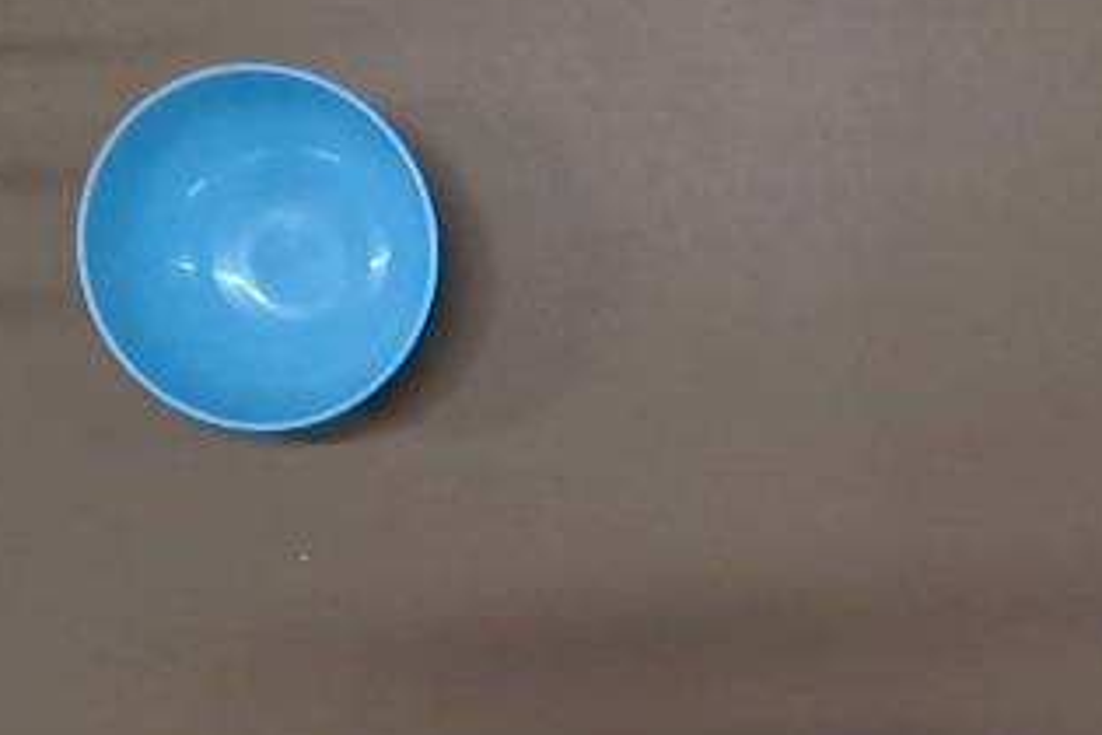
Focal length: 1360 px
<question>To retreat from the blue bowl seen at x=257, y=239, should a gripper at the image's centre head right or left in the picture?
1: right 2: left</question>
<answer>1</answer>
<question>Could the gripper sweep through the whole right half of the photo and hit the blue bowl seen at x=257, y=239?
1: yes 2: no</question>
<answer>2</answer>
